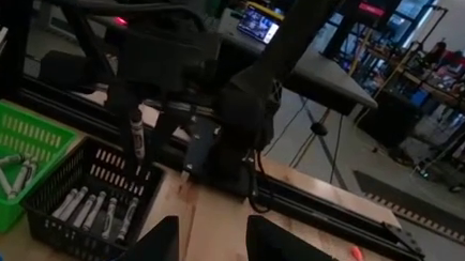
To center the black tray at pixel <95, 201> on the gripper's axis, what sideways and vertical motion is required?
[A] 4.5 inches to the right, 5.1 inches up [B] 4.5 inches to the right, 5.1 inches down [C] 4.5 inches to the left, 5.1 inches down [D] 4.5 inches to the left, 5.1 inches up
C
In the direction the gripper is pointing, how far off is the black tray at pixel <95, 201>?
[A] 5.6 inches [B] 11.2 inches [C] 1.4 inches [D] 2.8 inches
B
